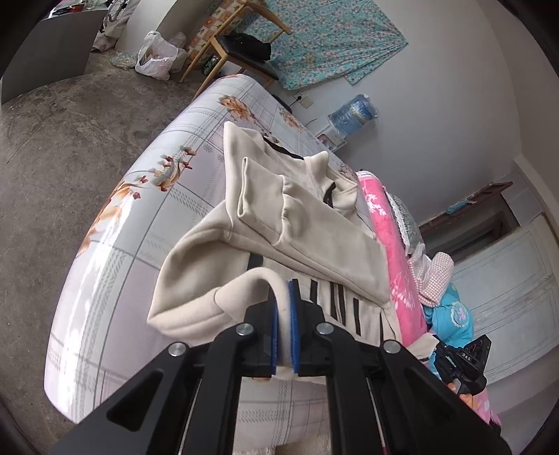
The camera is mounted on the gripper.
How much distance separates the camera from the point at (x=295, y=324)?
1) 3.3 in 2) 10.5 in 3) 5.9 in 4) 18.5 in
1
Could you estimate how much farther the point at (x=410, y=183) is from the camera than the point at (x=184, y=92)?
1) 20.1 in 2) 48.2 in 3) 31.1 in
2
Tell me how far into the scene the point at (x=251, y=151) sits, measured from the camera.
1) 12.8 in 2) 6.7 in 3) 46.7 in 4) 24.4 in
1
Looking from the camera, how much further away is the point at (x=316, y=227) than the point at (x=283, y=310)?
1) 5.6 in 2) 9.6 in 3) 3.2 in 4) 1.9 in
2
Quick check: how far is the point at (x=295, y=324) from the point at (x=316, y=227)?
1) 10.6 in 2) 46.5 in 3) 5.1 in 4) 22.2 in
1
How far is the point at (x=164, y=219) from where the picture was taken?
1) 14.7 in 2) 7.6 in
2
